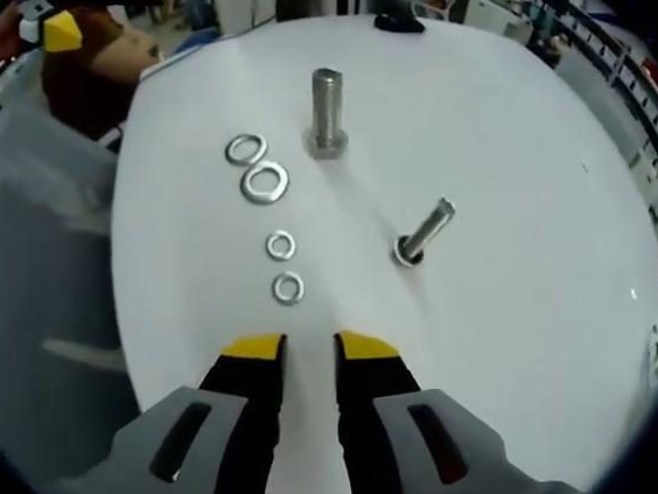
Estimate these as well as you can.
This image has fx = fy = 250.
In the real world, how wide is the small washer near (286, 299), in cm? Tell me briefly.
Somewhere near 1.9 centimetres.
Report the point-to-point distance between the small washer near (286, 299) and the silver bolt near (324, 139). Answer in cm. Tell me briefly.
approx 11.3 centimetres
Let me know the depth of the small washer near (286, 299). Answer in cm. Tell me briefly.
It's 13.9 centimetres away.
